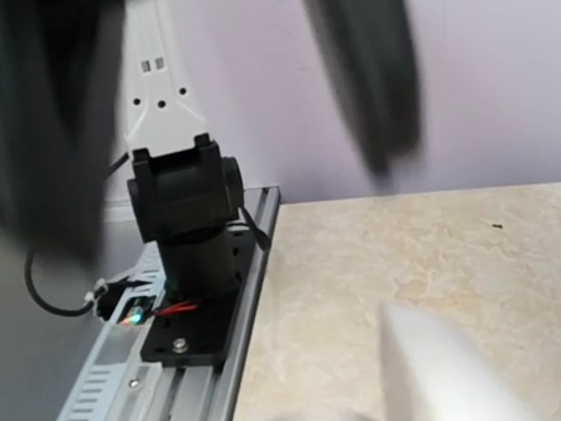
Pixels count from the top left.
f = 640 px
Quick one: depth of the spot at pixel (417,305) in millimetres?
approx. 516 mm

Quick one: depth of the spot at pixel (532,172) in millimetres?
approx. 726 mm

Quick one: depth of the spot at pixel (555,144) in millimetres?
approx. 707 mm

